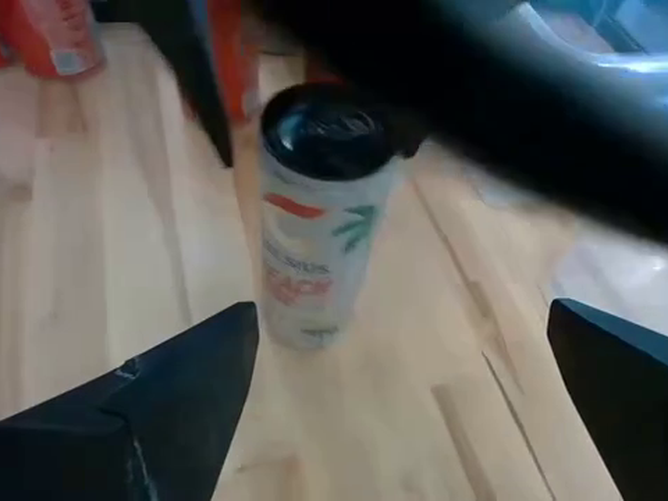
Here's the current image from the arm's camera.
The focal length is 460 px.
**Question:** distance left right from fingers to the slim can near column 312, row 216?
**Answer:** left 3.2 cm

